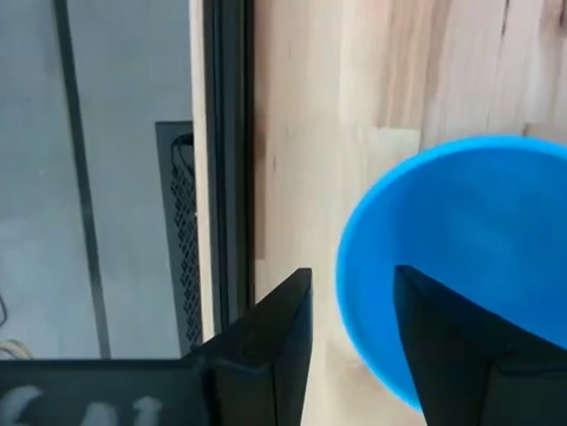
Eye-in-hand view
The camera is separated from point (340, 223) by 0.7 feet.
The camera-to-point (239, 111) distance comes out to 0.7 feet.
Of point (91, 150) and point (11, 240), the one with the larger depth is point (11, 240).
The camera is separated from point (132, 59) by 4.5 feet.
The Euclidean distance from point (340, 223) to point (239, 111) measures 0.3 feet.
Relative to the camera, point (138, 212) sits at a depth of 5.1 feet.
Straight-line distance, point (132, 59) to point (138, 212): 1.8 feet.
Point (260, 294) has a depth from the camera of 0.8 feet.
